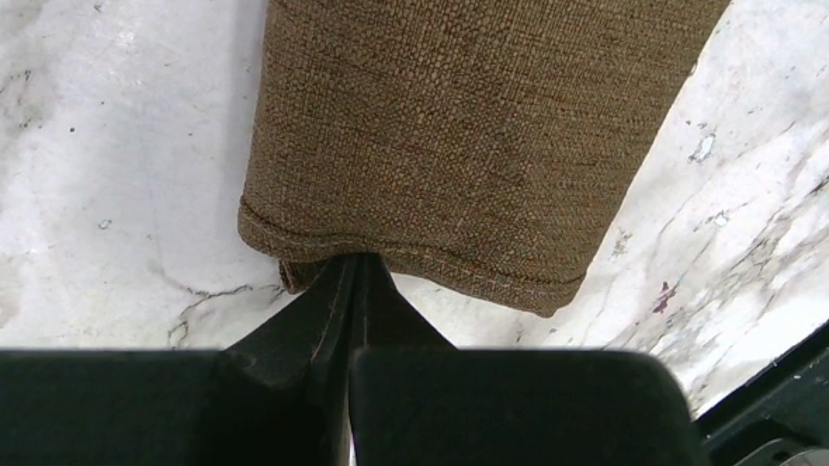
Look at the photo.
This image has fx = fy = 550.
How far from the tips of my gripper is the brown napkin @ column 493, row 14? 7.5 centimetres
